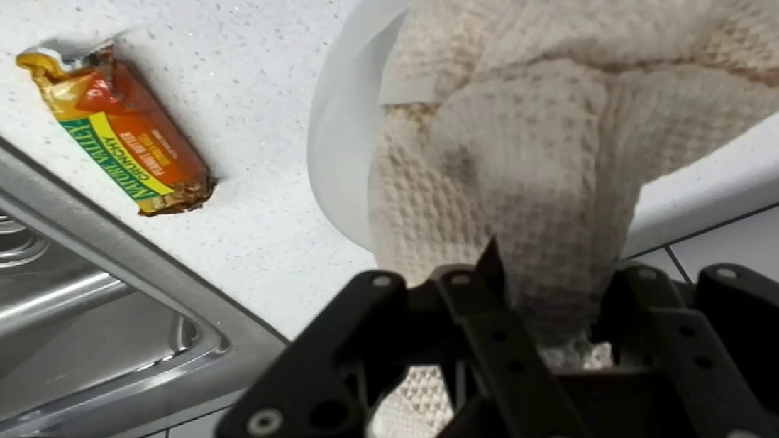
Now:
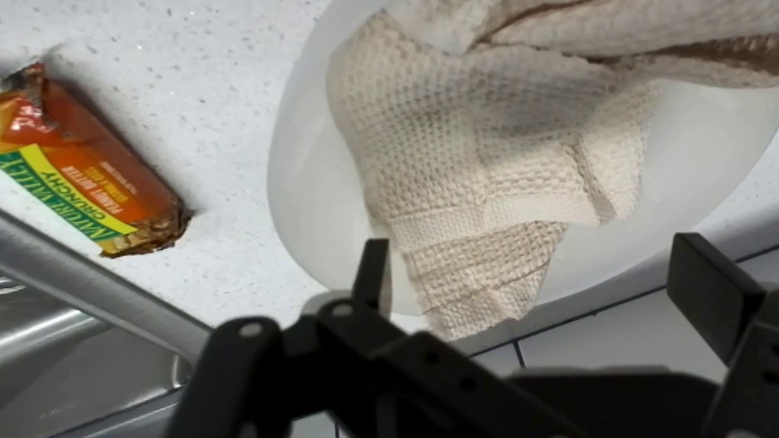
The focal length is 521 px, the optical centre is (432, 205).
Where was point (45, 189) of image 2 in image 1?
[103, 152]
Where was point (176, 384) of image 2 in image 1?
[181, 346]
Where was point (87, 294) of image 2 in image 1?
[115, 253]
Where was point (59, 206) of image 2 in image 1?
[112, 167]
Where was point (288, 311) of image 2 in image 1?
[289, 275]
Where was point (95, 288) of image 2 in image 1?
[123, 248]
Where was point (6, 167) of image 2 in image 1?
[74, 131]
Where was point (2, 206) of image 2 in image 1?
[53, 169]
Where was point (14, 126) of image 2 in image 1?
[88, 96]
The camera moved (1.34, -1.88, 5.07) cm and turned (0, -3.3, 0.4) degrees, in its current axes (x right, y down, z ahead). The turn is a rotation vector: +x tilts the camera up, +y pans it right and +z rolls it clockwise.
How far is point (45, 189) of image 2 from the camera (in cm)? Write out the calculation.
In image 1: (103, 152)
Lens distortion: small
Without the rotation = (103, 152) rotated by (0, 3.3, -0.4) degrees = (143, 156)
Parallax in x = 143 − 45 = 98 px
Pixels from centre = 143 − 432 = -289 px
Depth = (focal length × move right − pixels from centre × move ahead) ÷ parallax = (521 × 1.34 − (-289) × 5.07) ÷ 98 = (698.14 − (-1465.23)) ÷ 98 = 2163.37 ÷ 98 = 22.1 cm
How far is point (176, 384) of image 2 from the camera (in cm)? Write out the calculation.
In image 1: (181, 346)
Lens distortion: small
Without the rotation = (181, 346) rotated by (0, 3.3, -0.4) degrees = (218, 344)
Parallax in x = 218 − 176 = 42 px
Pixels from centre = 218 − 432 = -214 px
Depth = (focal length × move right − pixels from centre × move ahead) ÷ parallax = (521 × 1.34 − (-214) × 5.07) ÷ 42 = (698.14 − (-1084.98)) ÷ 42 = 1783.12 ÷ 42 = 42.5 cm
